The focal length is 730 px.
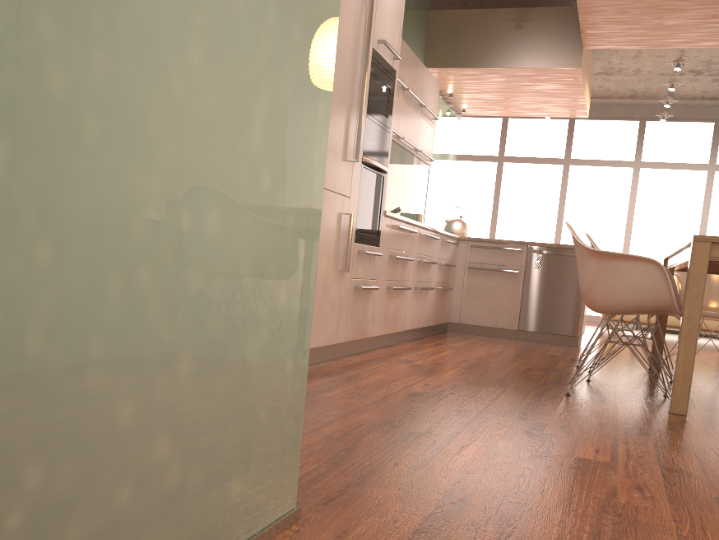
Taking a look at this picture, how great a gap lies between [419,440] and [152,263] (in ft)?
4.97

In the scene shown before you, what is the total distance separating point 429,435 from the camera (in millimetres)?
2355

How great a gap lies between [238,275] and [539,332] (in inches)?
226

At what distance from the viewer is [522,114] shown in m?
9.36

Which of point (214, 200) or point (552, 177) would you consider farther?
point (552, 177)

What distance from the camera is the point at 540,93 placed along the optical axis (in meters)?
8.29

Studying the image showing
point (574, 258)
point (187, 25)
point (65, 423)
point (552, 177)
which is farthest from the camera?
point (552, 177)

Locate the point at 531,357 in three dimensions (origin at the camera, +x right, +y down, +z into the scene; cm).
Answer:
(124, 63, 520)

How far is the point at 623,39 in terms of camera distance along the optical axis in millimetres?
6828

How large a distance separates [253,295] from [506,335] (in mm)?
5694

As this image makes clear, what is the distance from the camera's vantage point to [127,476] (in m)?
0.92

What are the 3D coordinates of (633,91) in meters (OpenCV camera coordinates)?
(3.94, -2.55, 10.81)

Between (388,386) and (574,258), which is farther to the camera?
(574,258)

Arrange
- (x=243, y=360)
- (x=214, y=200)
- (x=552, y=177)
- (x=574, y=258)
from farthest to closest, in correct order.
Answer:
1. (x=552, y=177)
2. (x=574, y=258)
3. (x=243, y=360)
4. (x=214, y=200)

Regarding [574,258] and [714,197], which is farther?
[714,197]

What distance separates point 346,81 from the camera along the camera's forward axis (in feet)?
12.6

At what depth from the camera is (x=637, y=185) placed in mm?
11135

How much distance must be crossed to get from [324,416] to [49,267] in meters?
1.82

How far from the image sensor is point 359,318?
4377 mm

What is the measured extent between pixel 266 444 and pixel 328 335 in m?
2.61

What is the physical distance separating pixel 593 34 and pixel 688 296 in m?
4.19

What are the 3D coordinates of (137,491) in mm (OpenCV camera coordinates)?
(-295, 293, 939)

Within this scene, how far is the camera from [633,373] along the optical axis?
4808 millimetres
